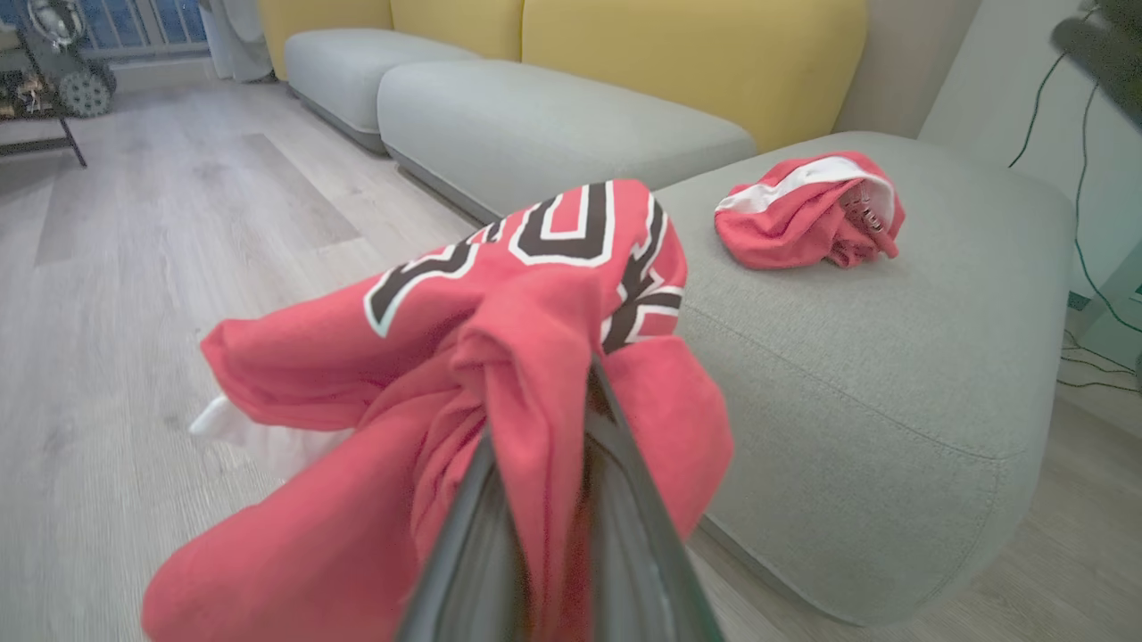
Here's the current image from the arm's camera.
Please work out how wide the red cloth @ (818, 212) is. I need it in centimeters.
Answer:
11.1 centimeters
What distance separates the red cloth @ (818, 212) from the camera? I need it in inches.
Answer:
16.6 inches
